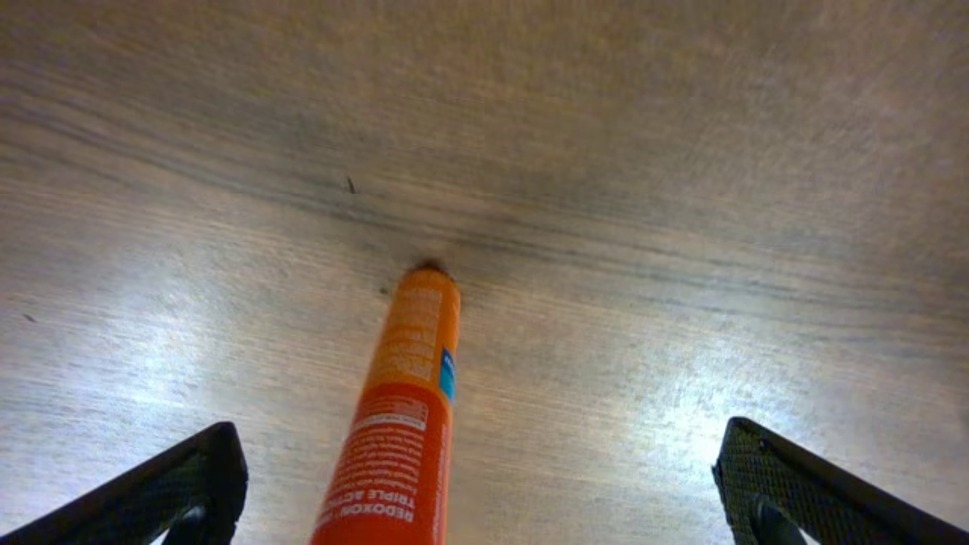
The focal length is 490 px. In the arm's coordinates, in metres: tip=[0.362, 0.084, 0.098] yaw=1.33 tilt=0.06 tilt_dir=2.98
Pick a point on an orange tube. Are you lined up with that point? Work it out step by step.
Orange tube: pixel (385, 504)
Where the gripper would land: (485, 255)
Offset right in the picture: about -0.019 m
Offset up in the picture: about -0.012 m
Picture right, in the arm's axes = (cos(yaw), sin(yaw)) = (cos(1.33), sin(1.33)) = (0.238, 0.971)
Picture up, in the arm's axes = (-sin(yaw), cos(yaw)) = (-0.971, 0.238)
Move = offset right * picture right + offset up * picture up = -0.019 * (0.238, 0.971) + (-0.012) * (-0.971, 0.238) = (0.007, -0.021) m
Target = tip + move = (0.362, 0.084) + (0.007, -0.021) = (0.369, 0.063) m
Distance to move = sqrt(0.007^2 + (-0.021)^2) = 0.022 m
Lined up (within 0.02 m)? 0.022 >= 0.02, so no
